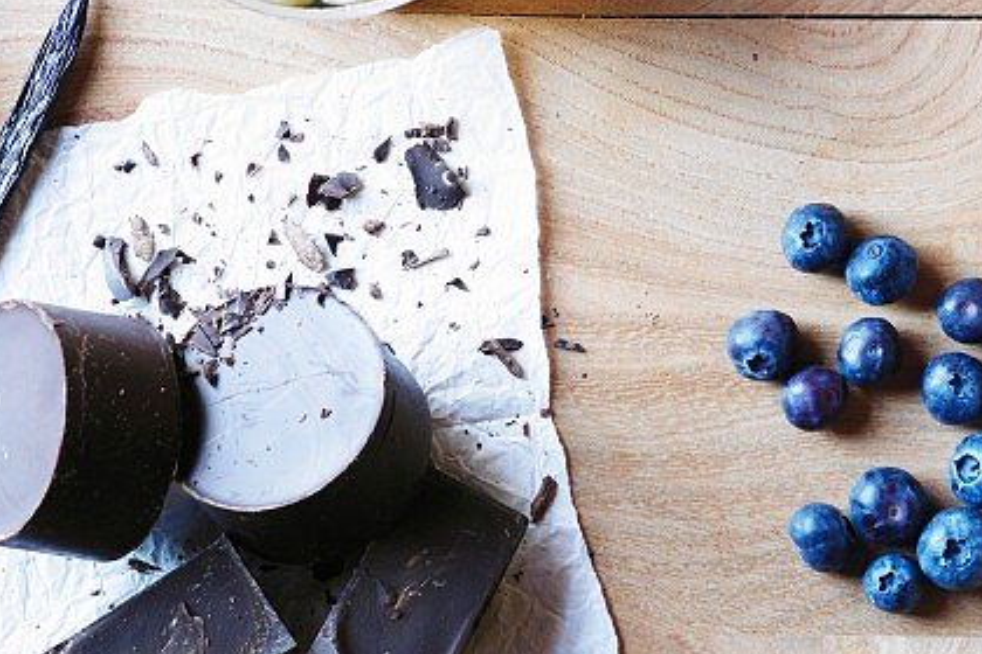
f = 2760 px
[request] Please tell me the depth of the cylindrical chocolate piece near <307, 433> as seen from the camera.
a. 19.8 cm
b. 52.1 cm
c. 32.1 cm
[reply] b
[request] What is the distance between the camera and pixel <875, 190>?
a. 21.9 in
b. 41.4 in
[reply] a
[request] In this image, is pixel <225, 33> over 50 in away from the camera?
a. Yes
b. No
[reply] b
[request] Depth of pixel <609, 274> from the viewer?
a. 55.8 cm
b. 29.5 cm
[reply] a
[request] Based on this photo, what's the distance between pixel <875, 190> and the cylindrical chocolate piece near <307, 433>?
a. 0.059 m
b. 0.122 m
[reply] b
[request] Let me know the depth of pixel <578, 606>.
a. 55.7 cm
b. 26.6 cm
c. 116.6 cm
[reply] a
